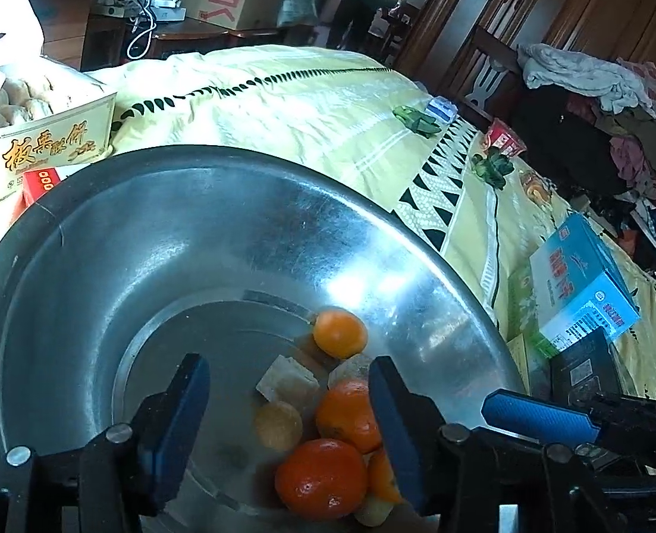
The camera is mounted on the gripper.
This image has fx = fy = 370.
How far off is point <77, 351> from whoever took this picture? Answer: 0.131 metres.
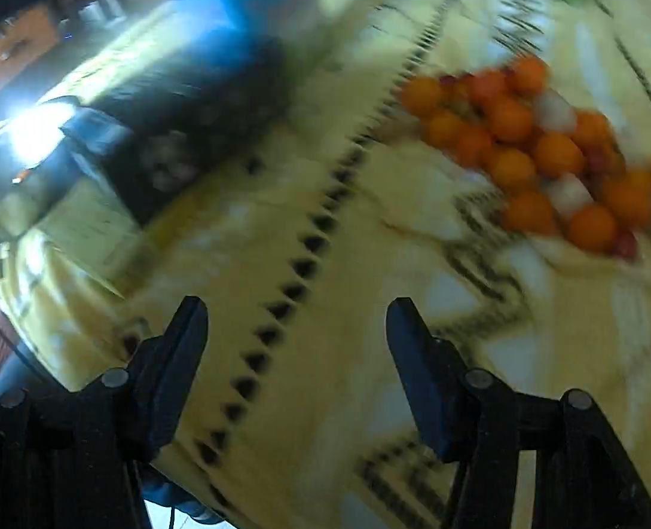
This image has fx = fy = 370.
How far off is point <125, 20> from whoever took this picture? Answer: 1.251 metres.
